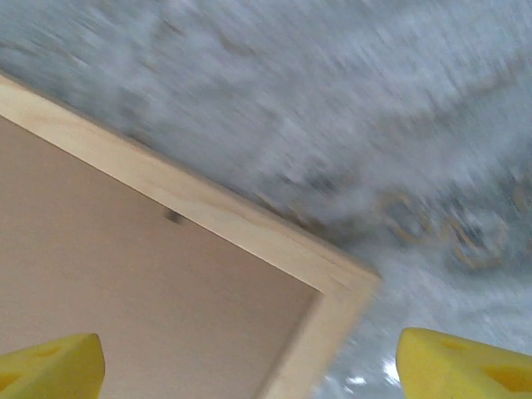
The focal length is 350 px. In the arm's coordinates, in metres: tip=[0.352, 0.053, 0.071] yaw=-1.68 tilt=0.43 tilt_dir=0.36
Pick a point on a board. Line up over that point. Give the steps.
Board: at (222, 309)
Where the gripper would land: (274, 294)
Offset right in the image ≈ -0.022 m
Offset up in the image ≈ -0.007 m
Image right, in the arm's axes = (cos(yaw), sin(yaw)) = (cos(-1.68), sin(-1.68)) = (-0.109, -0.994)
Image up, in the arm's axes = (-sin(yaw), cos(yaw)) = (0.994, -0.109)
Move = offset right × image right + offset up × image up = -0.022 × (-0.109, -0.994) + (-0.007) × (0.994, -0.109) = (-0.005, 0.023) m
New position = tip + move = (0.352, 0.053) + (-0.005, 0.023) = (0.347, 0.076) m
Length of the move = √((-0.005)² + 0.023²) = 0.024 m
Lined up before the move (within 0.02 m)? 0.024 ≥ 0.02, so no
